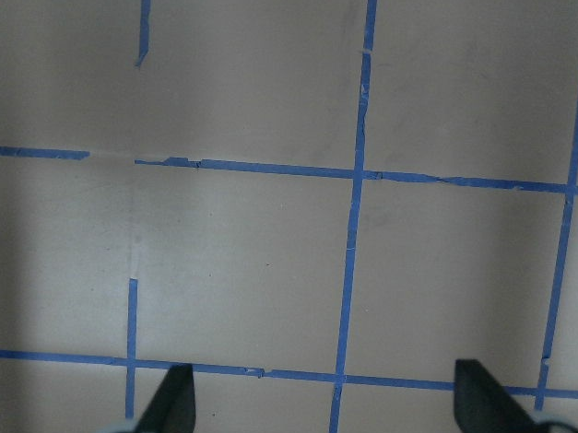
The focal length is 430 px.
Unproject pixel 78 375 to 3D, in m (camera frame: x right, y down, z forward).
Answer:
(-0.249, 0.189, 0.507)

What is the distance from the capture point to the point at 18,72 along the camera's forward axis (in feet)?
1.54

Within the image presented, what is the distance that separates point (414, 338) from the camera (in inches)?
19.41

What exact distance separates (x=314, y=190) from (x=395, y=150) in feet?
0.32

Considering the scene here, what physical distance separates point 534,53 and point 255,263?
0.38m

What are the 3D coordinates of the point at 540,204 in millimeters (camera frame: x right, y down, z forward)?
(281, -13, 473)

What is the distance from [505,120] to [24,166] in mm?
538

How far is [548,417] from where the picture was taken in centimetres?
50.0

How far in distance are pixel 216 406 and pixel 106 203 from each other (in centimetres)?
27.1

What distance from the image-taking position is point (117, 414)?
51.2cm

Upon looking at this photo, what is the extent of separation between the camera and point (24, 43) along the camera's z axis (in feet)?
1.53

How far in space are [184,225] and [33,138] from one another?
19.4cm

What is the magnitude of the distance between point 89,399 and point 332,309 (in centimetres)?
30.9

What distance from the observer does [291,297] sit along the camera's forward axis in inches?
19.32

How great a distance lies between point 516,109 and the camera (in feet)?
1.51

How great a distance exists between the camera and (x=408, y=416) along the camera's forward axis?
0.50 m

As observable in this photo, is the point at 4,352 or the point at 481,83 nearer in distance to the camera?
the point at 481,83

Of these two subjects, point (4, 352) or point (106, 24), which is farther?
point (4, 352)

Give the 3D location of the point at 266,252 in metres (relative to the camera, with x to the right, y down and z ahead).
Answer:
(-0.025, 0.041, 0.486)

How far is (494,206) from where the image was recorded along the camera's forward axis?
0.47m

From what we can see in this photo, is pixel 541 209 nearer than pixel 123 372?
Yes
